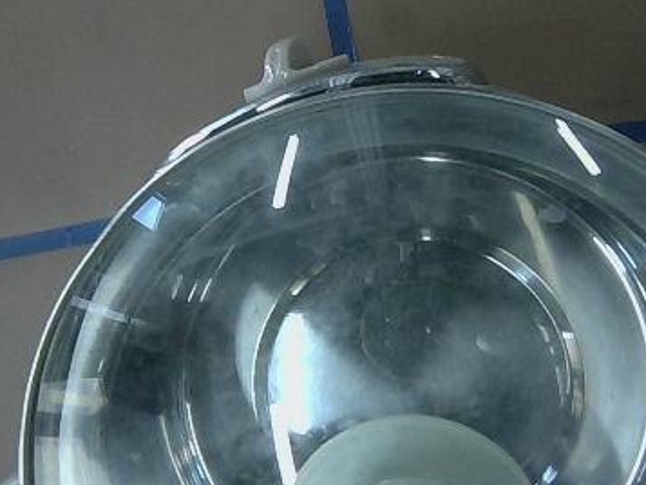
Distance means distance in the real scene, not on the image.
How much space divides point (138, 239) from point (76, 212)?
0.484 feet

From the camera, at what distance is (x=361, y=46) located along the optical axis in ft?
1.185

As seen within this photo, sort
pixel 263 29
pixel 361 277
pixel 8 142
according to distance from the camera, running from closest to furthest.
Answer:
pixel 361 277
pixel 263 29
pixel 8 142

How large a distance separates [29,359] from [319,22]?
20.7 cm

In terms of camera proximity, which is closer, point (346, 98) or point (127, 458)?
point (346, 98)

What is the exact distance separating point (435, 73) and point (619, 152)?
0.058 meters

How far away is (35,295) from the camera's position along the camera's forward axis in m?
0.400

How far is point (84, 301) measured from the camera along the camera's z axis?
25.8cm

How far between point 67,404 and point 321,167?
0.108 m

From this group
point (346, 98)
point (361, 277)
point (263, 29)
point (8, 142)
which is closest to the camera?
point (346, 98)

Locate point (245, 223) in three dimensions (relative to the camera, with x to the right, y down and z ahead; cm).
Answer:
(-2.4, -0.6, 26.4)

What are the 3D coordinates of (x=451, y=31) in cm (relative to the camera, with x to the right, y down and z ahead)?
(5.5, -9.1, 35.5)

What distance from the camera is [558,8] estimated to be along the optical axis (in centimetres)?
34.7

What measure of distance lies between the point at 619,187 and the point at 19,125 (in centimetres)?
27.2

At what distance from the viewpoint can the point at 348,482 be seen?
8.11 inches

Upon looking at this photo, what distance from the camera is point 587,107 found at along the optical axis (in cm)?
35.1

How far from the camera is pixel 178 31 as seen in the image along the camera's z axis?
0.371 m

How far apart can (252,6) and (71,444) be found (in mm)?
197

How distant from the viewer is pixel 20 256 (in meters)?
0.398

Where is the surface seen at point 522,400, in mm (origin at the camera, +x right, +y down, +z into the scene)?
(69, 55, 287)

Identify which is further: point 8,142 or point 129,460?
point 8,142

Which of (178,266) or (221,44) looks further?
(221,44)

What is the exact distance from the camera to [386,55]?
36.0 cm
